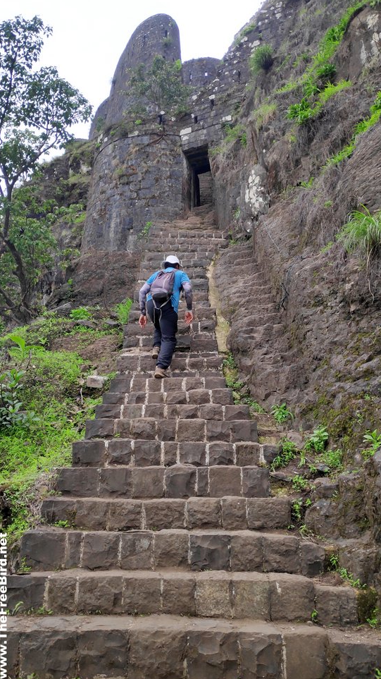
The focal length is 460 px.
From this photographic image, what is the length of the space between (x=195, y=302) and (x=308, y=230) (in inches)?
76.9

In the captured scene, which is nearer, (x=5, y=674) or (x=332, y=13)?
(x=5, y=674)

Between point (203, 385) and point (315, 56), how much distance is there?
7.35m

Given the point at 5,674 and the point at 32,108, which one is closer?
the point at 5,674

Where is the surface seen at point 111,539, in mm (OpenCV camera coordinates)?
(-542, 1374, 3139)

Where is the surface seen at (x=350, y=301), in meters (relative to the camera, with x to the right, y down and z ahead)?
(1.48, -0.35, 4.27)

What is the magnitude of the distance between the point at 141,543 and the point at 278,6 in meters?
16.3

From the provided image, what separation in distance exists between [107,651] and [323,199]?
5.13 m

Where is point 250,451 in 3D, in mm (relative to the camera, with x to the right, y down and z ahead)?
(511, 956, 3915)

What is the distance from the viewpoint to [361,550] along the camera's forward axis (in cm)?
286

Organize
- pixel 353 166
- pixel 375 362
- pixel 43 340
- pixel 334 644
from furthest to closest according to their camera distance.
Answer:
pixel 43 340 > pixel 353 166 > pixel 375 362 > pixel 334 644

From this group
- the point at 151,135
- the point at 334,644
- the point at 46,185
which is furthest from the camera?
the point at 46,185

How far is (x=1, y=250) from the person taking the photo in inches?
549

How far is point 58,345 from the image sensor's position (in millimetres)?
6952

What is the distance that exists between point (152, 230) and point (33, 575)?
893cm

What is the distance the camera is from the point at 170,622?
2.66 metres

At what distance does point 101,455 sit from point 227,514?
121cm

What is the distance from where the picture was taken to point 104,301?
941 cm

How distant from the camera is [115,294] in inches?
380

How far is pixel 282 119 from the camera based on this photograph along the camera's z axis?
846cm

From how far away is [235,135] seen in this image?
11217 mm

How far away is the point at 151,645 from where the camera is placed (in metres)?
2.53

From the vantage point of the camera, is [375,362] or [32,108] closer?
[375,362]
